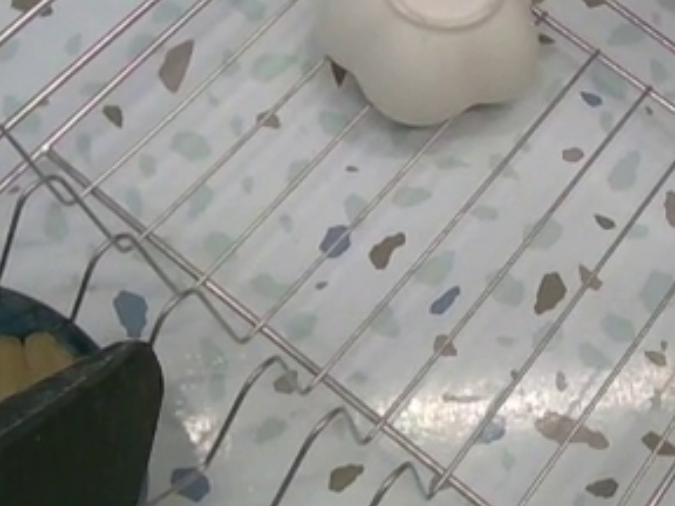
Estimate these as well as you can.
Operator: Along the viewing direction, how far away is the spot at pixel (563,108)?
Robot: 42.2 centimetres
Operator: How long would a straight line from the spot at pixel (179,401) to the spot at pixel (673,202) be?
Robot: 23.4 centimetres
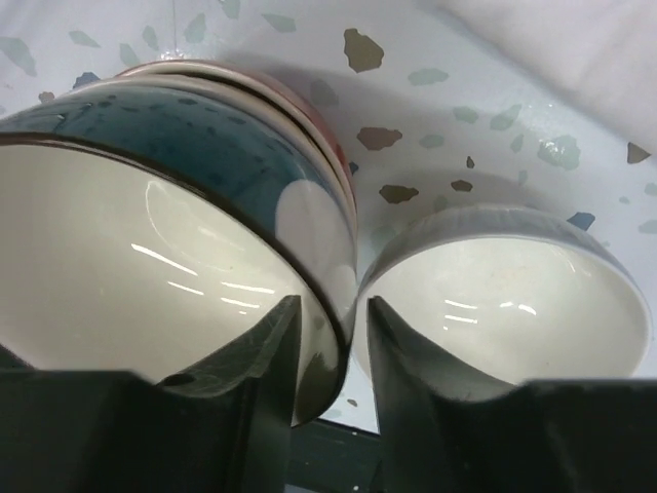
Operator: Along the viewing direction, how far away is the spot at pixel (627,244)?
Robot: 20.0 centimetres
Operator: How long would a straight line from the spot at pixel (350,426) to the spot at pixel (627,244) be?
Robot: 24.0 centimetres
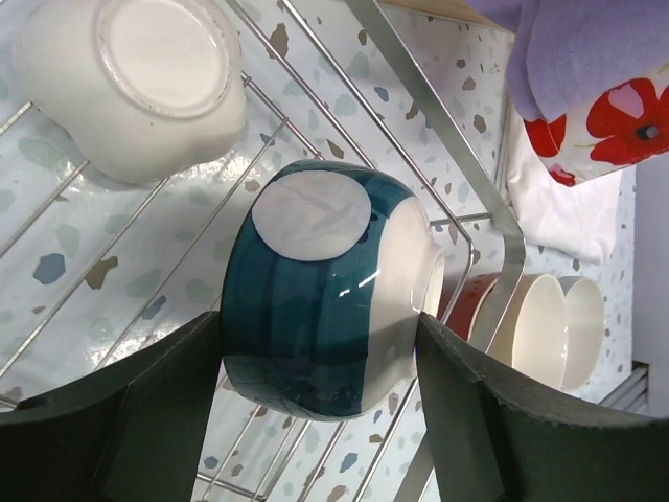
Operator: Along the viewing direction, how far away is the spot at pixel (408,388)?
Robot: 35.7 centimetres
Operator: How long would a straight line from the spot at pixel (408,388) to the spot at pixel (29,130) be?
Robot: 31.8 centimetres
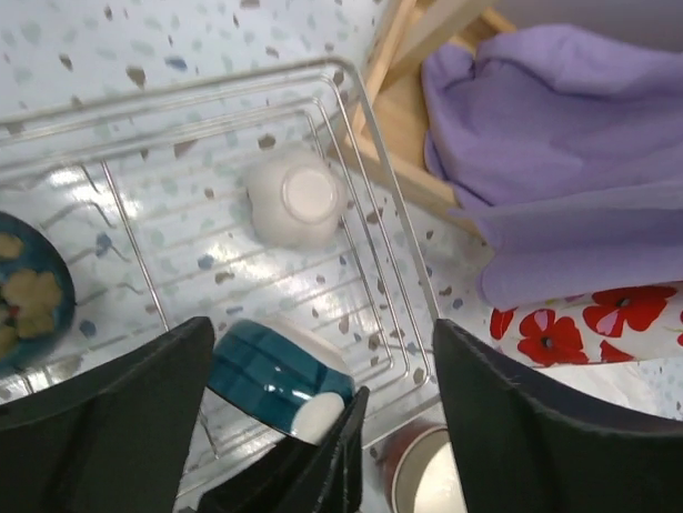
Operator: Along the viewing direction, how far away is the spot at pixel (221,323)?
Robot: 41.5 centimetres
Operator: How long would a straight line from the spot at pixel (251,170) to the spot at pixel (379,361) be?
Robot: 24.5 centimetres
